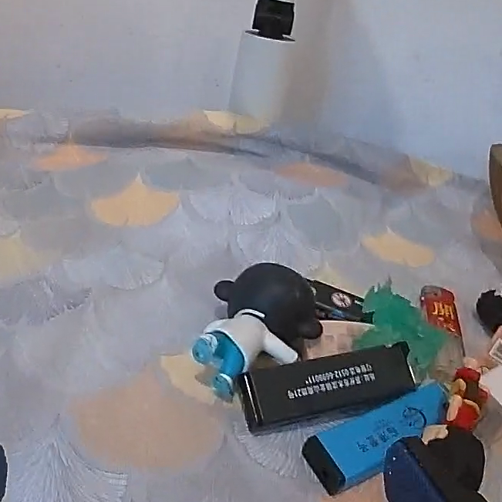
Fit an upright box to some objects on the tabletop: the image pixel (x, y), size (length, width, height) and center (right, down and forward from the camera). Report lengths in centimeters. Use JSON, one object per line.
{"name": "black box", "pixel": [271, 398], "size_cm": [7.9, 2.2, 1.9], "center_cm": [3.4, 5.8, 19.0]}

